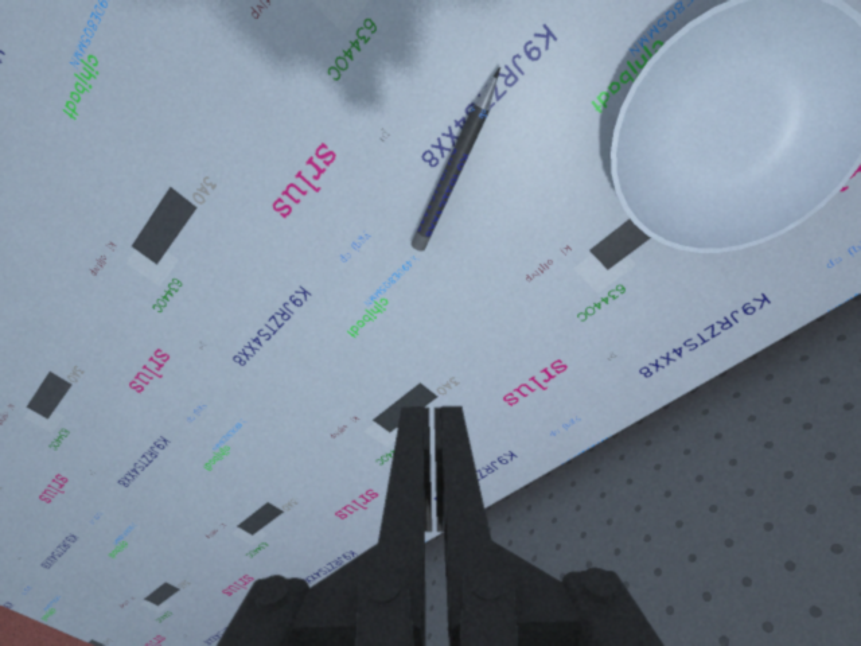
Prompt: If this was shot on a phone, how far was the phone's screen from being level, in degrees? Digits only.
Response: 33

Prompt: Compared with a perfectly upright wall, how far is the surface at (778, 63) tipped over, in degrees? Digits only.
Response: 68

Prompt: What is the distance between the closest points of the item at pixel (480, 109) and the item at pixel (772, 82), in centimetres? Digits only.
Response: 7

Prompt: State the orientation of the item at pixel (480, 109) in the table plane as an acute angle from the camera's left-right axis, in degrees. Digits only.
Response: 67

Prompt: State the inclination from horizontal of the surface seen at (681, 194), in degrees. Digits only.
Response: 25

